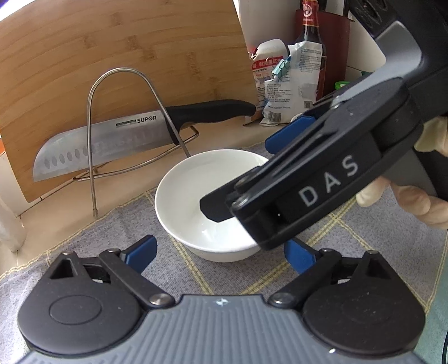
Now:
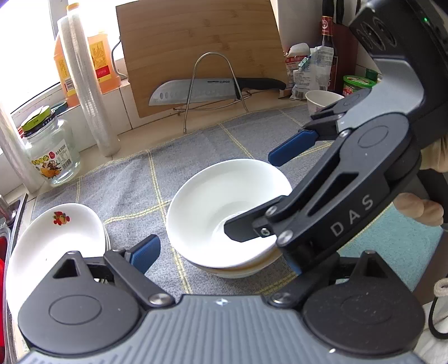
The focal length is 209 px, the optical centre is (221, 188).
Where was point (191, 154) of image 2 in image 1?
hidden
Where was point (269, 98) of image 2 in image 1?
[229, 127]
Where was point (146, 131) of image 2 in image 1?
[54, 206]
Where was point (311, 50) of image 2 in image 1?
[291, 49]
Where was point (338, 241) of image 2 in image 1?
on the gripper
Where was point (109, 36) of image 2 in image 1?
out of view
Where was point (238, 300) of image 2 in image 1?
on the gripper
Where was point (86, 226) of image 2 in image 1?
out of view
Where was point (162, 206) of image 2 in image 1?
out of view
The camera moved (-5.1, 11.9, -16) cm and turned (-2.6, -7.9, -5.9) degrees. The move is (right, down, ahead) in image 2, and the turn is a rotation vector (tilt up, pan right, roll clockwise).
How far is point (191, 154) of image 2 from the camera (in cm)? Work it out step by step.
In image 1: hidden, so can't triangulate
Depth by eye ~ 34.9 cm
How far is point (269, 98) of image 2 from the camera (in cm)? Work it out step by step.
In image 1: (229, 127)
Lens distortion: too large to triangulate
Depth by eye ~ 50.4 cm
